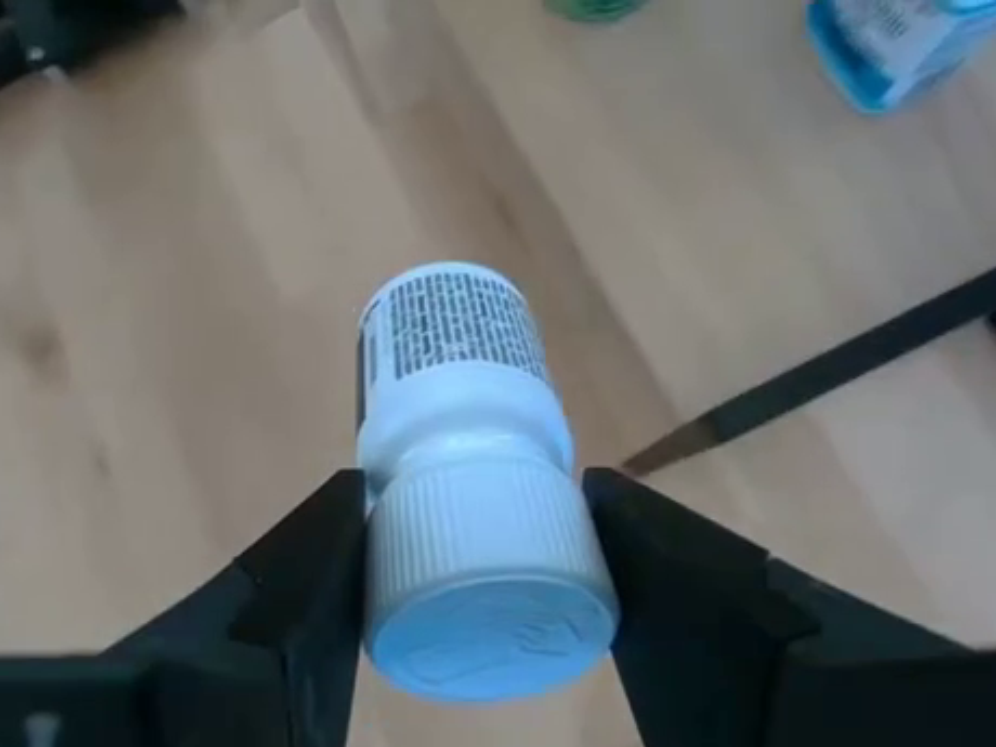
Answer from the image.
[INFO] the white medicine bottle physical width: 2.9 cm
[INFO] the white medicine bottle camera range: 8.7 cm
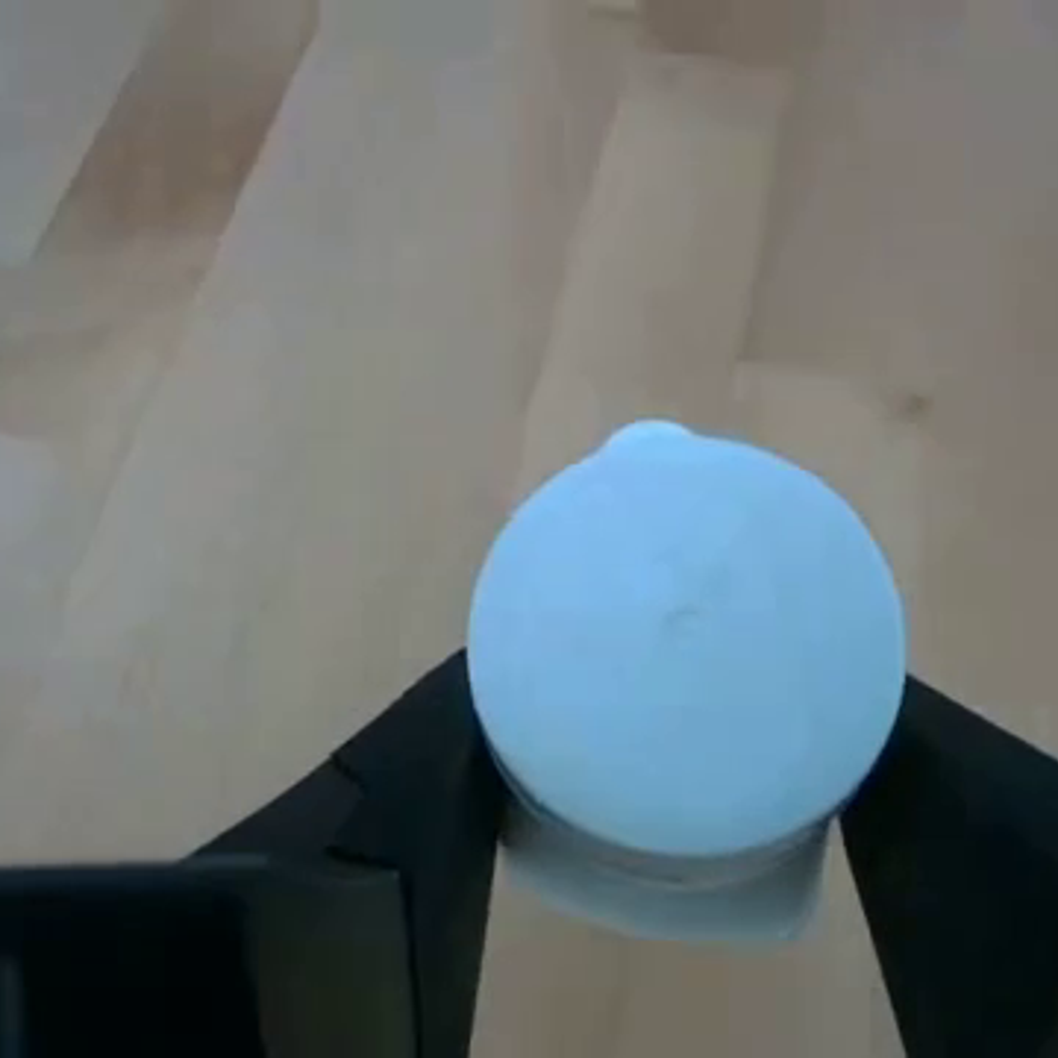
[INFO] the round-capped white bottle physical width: 3.7 cm
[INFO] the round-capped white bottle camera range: 8.3 cm
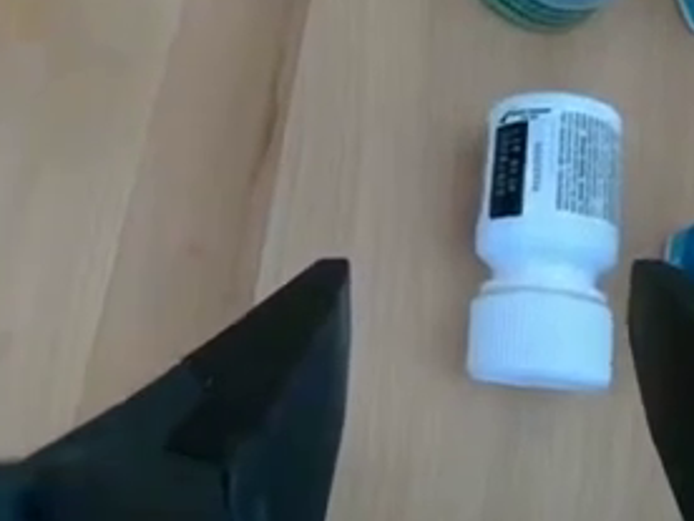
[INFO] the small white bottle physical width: 3.2 cm
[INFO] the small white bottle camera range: 18.3 cm
